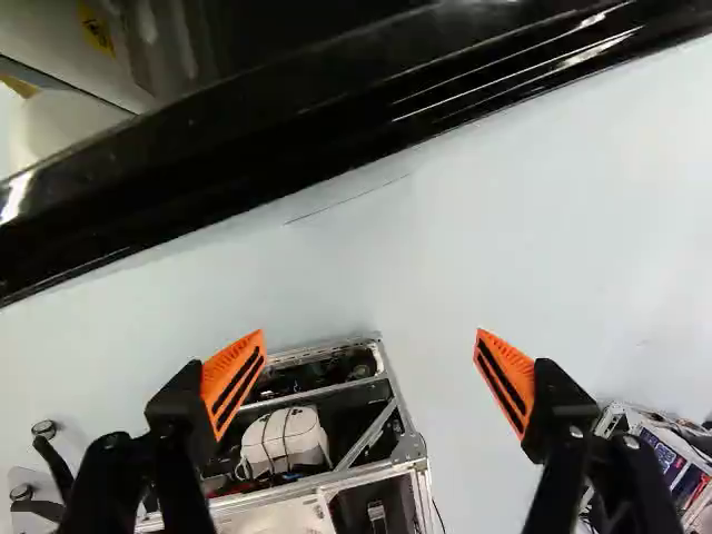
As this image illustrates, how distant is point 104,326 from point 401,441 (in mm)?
1013

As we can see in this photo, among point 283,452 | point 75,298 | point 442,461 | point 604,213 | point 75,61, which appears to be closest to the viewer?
point 75,61

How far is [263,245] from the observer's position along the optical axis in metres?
0.856

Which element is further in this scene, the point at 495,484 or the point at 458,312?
the point at 495,484

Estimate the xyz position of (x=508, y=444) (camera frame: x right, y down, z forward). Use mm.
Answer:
(637, 745, 1183)

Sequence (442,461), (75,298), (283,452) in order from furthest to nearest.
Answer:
(442,461) > (75,298) > (283,452)

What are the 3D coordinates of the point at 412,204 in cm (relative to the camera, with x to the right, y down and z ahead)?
(15.1, -24.7, 88.3)

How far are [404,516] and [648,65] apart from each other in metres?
1.531

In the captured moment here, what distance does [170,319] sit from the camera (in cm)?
88.0

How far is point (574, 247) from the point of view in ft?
3.248

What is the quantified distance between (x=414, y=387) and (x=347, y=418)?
18.80 inches

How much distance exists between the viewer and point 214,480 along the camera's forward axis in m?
0.650

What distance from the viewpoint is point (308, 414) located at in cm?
59.9

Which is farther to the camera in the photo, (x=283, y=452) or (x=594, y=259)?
(x=594, y=259)

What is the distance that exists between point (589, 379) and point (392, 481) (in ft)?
3.713

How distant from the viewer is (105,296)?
840 mm

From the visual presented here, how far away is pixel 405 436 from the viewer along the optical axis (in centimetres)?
49.8

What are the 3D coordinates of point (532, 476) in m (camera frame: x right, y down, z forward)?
(0.790, 0.948, 1.249)

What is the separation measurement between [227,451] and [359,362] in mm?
424

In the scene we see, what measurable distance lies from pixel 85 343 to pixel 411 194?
1197mm

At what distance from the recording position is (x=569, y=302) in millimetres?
1043

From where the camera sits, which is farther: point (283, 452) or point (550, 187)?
point (550, 187)

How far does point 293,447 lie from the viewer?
1.778ft
